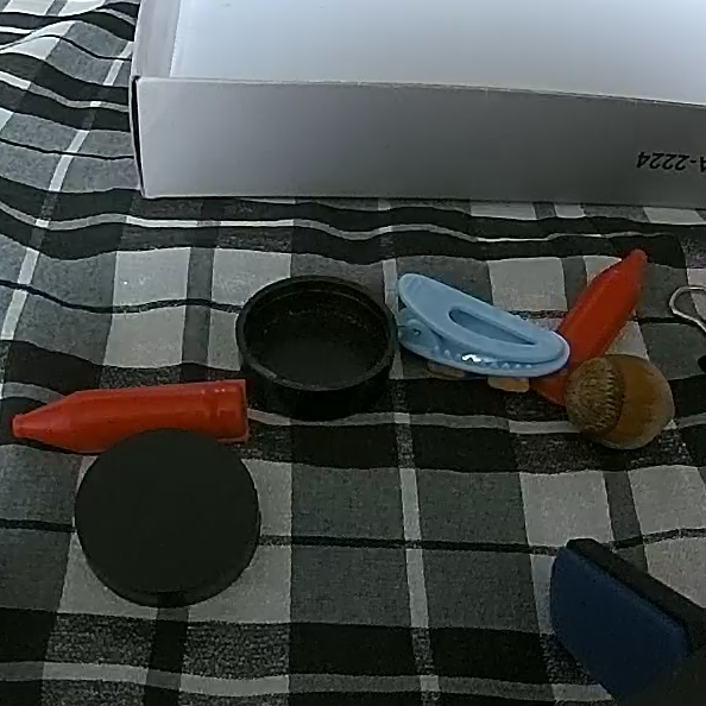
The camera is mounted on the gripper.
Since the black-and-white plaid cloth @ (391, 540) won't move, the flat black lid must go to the right in the image to meet it.
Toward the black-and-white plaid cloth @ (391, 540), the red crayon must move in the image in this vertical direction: down.
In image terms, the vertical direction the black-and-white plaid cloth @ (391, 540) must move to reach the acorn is up.
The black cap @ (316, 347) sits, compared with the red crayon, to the right in the photo.
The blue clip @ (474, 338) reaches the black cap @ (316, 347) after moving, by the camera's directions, 0.03 m to the left, 0.00 m down and 0.00 m forward.
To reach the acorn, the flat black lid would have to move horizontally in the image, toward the right.
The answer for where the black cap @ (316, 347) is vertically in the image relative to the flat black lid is up.
